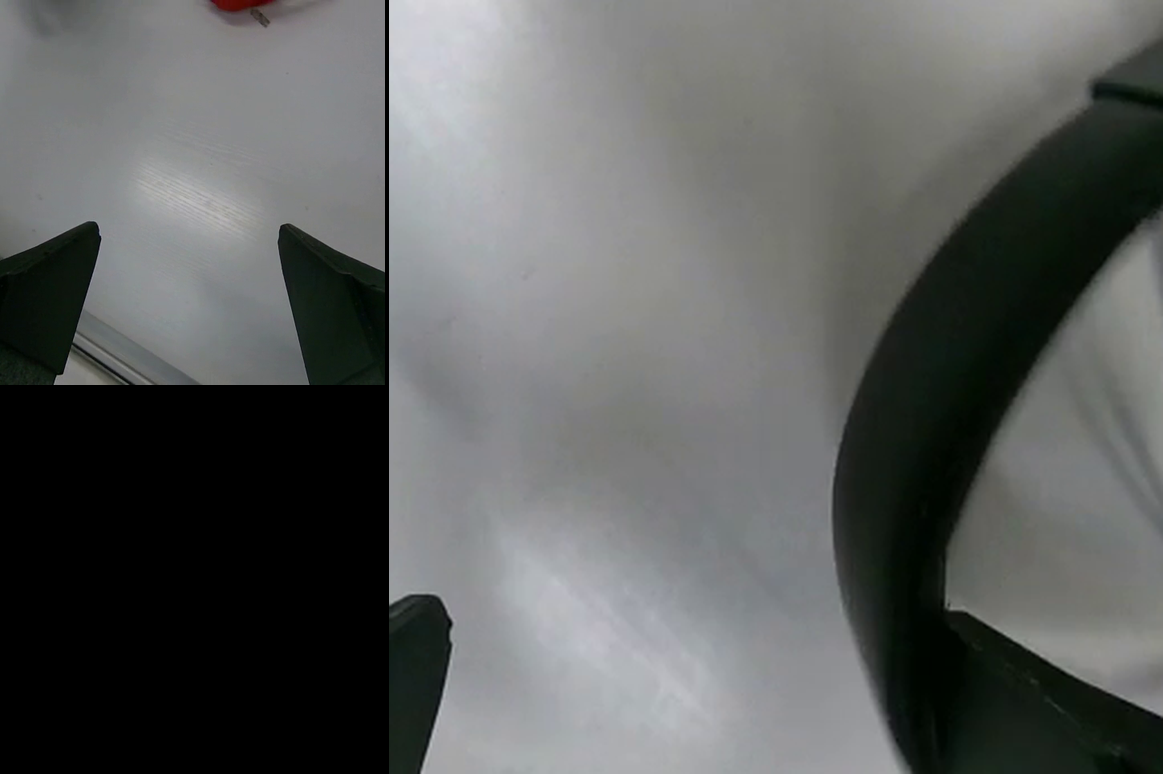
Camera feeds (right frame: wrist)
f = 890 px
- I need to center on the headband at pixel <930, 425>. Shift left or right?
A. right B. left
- A. right
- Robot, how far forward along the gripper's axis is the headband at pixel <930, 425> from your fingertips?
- 0.7 centimetres.
